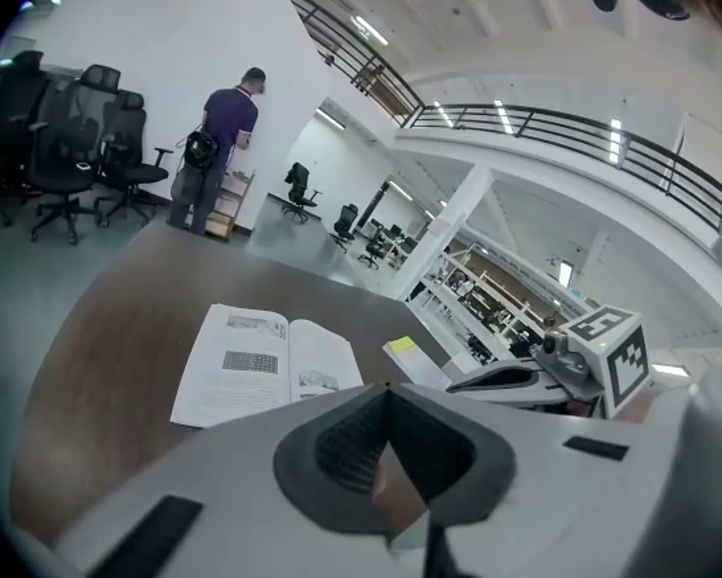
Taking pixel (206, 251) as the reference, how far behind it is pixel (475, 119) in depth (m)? 2.01
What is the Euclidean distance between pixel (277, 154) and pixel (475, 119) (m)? 3.34
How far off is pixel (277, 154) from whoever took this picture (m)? 1.95
